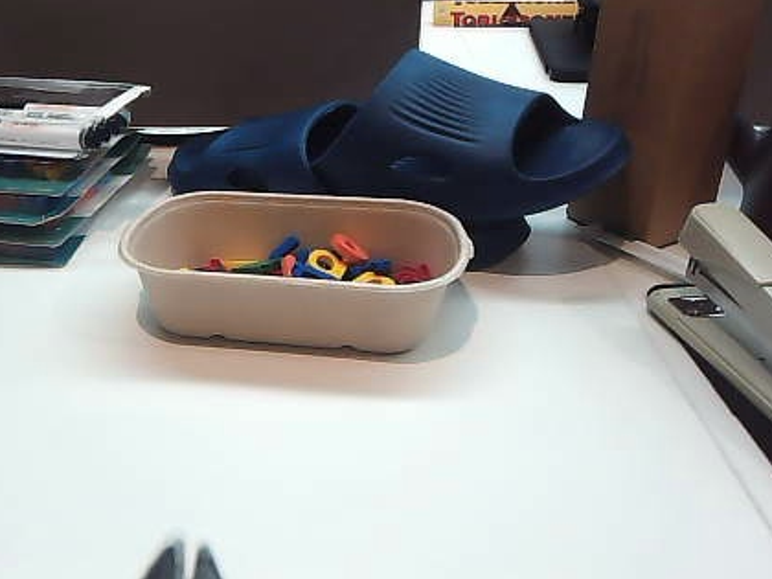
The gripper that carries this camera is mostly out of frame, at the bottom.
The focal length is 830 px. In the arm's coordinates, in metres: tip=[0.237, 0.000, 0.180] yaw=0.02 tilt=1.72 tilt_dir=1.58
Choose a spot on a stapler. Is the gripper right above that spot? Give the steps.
Stapler: pixel (765, 326)
Spot straight below the gripper: below the picture
Gap right in the picture ≈ 0.234 m
Gap up in the picture ≈ 0.275 m
Picture right, in the arm's axes = (cos(yaw), sin(yaw)) = (cos(0.02), sin(0.02)) = (1.000, 0.020)
Picture up, in the arm's axes = (-sin(yaw), cos(yaw)) = (-0.020, 1.000)
Move = gap right × picture right + gap up × picture up = 0.234 × (1.000, 0.020) + 0.275 × (-0.020, 1.000) = (0.229, 0.280) m
New position = tip + move = (0.237, 0.000) + (0.229, 0.280) = (0.466, 0.280) m
Distance to move = √(0.229² + 0.280²) = 0.362 m
Lined up (within 0.02 m)? 0.362 ≥ 0.02, so no
